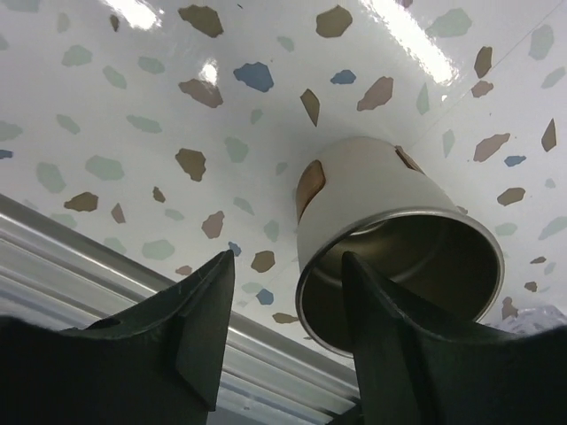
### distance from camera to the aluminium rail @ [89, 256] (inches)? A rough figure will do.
approximately 8 inches

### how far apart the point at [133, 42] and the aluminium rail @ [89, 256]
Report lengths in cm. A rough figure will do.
approximately 13 centimeters

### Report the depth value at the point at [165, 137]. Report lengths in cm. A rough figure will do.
approximately 18 centimeters

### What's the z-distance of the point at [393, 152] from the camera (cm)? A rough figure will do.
approximately 17 centimeters

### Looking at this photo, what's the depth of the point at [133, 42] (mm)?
approximately 154 millimeters

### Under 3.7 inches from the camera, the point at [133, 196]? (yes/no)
no

